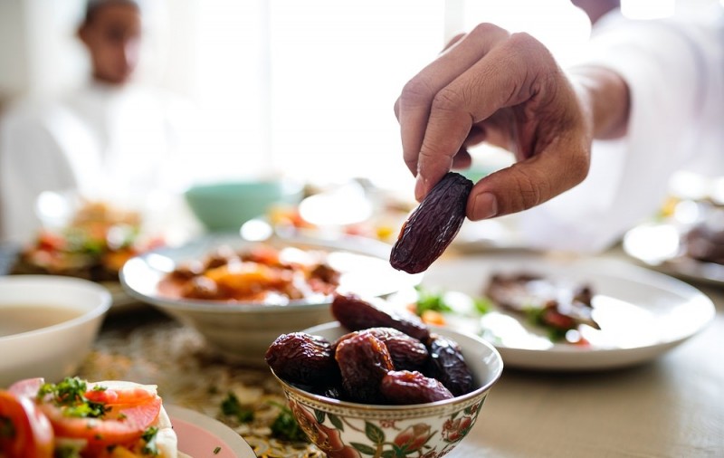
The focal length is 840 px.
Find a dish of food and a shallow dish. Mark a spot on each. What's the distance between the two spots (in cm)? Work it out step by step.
Dish of food: pixel (614, 306), depth ≈ 77.2 cm
Shallow dish: pixel (259, 319), depth ≈ 61.1 cm
Offset in the image plane ≈ 30.8 cm
Depth offset = 77.2 - 61.1 = 16.1 cm
Straight-line distance = √(offset in the image plane² + depth offset²) = √(30.8² + 16.1²) = 34.8 cm
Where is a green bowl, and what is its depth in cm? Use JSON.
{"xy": [237, 201], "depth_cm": 97.0}
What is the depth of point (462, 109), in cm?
54.1
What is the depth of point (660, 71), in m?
0.783
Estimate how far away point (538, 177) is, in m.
0.558
